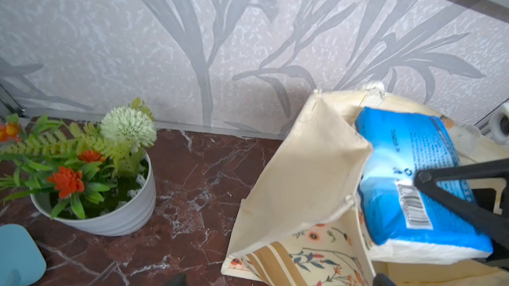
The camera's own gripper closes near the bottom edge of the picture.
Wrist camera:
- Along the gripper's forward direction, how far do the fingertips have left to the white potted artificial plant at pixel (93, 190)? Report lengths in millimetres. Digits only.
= 140
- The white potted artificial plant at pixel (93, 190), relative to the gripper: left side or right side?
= left
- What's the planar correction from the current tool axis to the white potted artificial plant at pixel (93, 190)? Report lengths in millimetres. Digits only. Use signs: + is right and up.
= (-217, -40)
